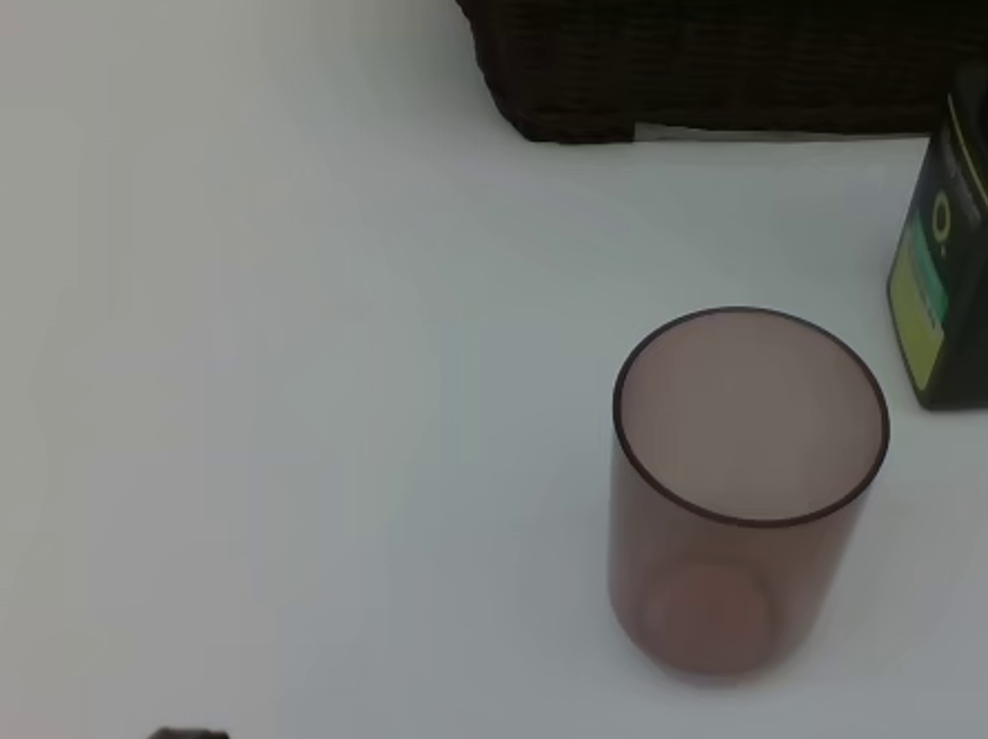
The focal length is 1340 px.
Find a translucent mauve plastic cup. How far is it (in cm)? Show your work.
Pixel: (751, 418)
Endpoints: (743, 671), (753, 310)
Apparent size = √((753 − 743)² + (671 − 310)²) = 361 px
Physical size ≈ 10.6 cm
Depth = focal length × physical size ÷ apparent size = 1340 × 10.6 ÷ 361 = 39.3 cm
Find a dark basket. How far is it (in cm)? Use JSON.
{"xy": [622, 12], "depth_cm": 49.1}
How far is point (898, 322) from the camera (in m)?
0.49
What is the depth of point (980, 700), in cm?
40.6
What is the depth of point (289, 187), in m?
0.53
